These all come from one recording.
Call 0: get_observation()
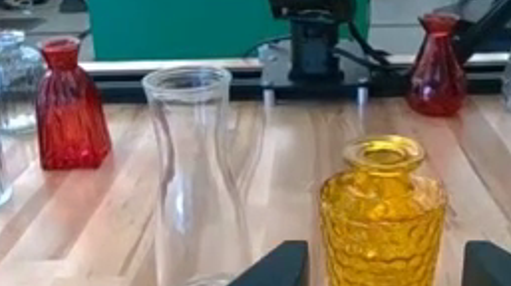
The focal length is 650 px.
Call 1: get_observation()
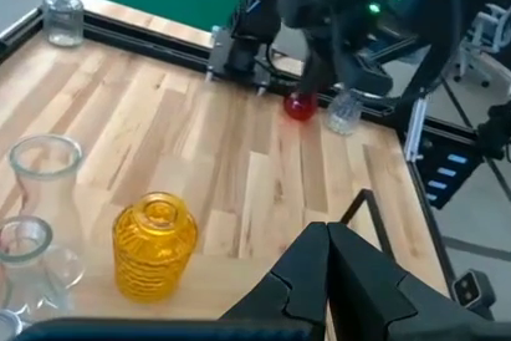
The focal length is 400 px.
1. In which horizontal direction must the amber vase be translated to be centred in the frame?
Right.
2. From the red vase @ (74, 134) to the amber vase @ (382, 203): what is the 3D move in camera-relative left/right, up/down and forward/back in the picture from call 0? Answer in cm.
25.9 cm to the right, then 4.6 cm down, then 23.0 cm back.
